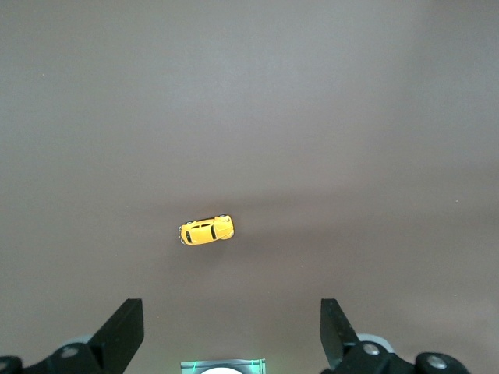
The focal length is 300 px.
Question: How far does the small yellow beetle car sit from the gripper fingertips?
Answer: 0.438 meters

